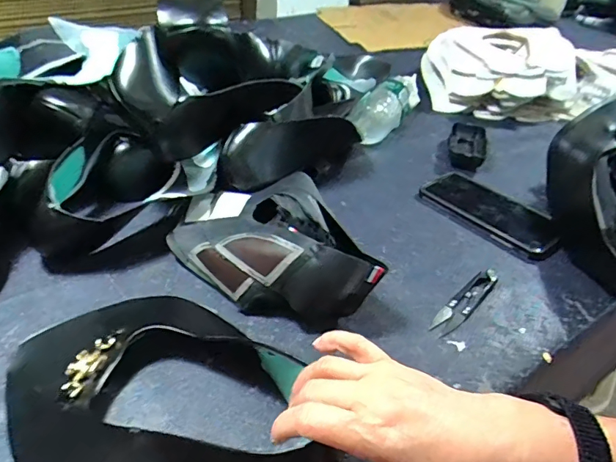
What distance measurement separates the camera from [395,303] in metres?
0.430

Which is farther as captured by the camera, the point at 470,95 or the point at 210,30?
the point at 470,95

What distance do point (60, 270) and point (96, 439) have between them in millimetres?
213

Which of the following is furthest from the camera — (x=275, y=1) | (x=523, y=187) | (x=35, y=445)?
(x=275, y=1)

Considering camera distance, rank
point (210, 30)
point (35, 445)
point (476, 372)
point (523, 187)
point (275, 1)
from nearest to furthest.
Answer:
point (35, 445), point (476, 372), point (210, 30), point (523, 187), point (275, 1)

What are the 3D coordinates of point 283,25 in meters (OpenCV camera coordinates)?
(-0.063, -0.527, 1.169)

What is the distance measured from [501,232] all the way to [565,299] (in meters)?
0.101

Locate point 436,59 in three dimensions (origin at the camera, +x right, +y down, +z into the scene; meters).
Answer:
(0.251, -0.334, 0.888)

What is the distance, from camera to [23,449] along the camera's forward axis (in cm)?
29.5

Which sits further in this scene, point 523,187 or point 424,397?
point 523,187

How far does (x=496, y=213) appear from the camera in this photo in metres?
0.545

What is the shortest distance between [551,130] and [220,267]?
61.9 centimetres

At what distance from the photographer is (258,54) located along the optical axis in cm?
59.1

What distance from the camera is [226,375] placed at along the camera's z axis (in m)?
0.359

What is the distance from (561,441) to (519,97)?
668 millimetres

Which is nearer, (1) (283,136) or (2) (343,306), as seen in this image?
(2) (343,306)

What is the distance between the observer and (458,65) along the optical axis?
82.1 cm

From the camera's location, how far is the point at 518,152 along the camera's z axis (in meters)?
0.699

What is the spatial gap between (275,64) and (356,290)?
0.345m

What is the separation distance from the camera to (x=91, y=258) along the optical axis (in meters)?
0.470

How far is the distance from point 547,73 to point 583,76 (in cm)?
12.2

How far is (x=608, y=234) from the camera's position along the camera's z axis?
16.85 inches

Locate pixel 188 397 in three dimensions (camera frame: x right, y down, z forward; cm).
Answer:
(-9.0, 12.5, 34.3)
